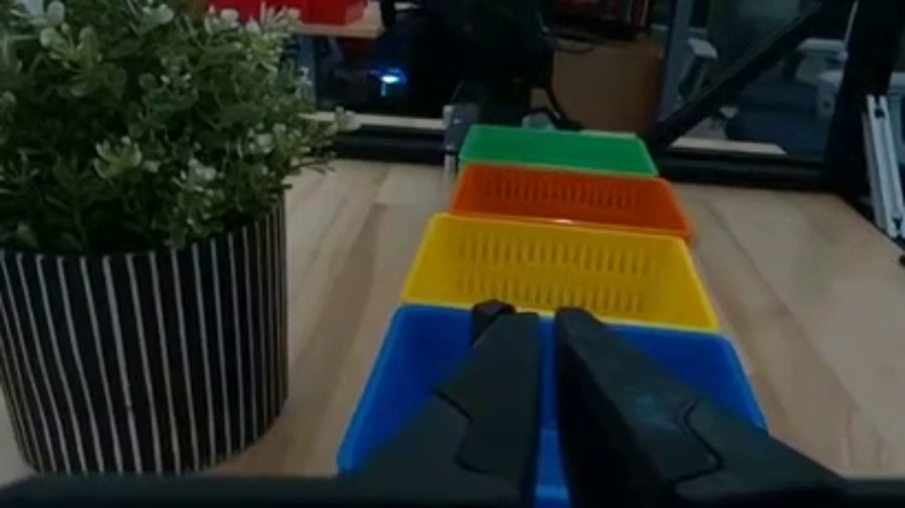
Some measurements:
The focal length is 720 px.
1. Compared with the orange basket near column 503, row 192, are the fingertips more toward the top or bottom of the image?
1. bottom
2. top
1. bottom
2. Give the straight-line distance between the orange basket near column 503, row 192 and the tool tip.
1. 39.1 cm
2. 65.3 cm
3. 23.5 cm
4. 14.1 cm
1. 39.1 cm
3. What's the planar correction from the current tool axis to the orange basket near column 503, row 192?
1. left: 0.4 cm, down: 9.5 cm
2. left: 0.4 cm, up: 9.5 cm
1. left: 0.4 cm, down: 9.5 cm
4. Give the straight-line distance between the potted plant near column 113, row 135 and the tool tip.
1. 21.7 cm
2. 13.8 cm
1. 21.7 cm
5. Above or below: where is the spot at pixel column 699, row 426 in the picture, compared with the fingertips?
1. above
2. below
2. below
